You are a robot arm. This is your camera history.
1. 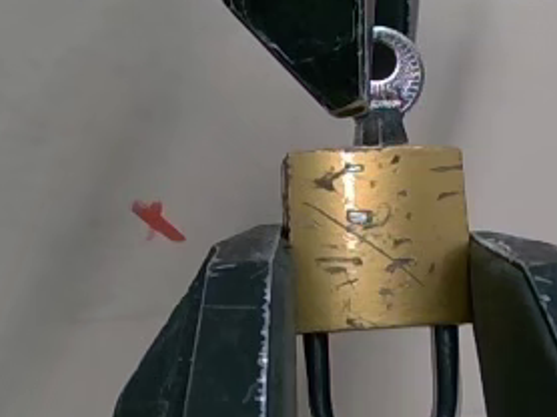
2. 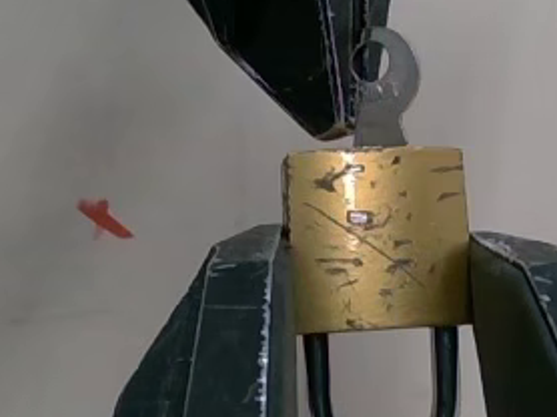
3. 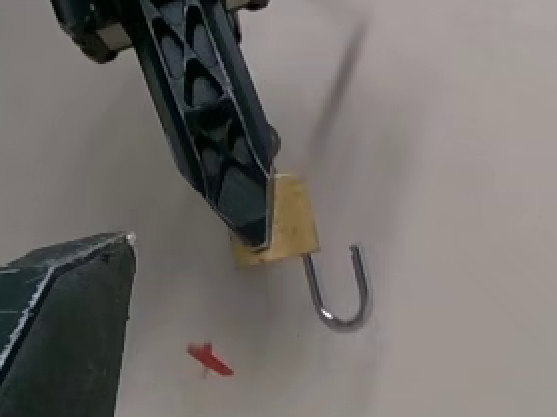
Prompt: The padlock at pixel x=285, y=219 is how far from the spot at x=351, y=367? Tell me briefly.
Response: Looks like 6.0 centimetres.

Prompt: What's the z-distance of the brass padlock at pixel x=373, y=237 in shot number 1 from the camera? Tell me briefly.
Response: The camera is 9.5 centimetres from the brass padlock at pixel x=373, y=237 in shot number 1.

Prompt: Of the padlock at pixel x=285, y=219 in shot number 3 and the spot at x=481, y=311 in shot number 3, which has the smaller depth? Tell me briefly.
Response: The nearer one is the padlock at pixel x=285, y=219 in shot number 3.

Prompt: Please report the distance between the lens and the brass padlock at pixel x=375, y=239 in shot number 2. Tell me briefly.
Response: Roughly 9.6 centimetres from the viewpoint.

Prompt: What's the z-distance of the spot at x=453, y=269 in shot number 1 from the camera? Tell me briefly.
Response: Somewhere near 9.6 centimetres.

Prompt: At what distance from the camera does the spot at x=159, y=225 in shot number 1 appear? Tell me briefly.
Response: 20.1 centimetres, roughly.

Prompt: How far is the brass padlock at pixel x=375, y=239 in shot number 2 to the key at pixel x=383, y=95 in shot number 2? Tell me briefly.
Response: I'd say 2.4 centimetres.

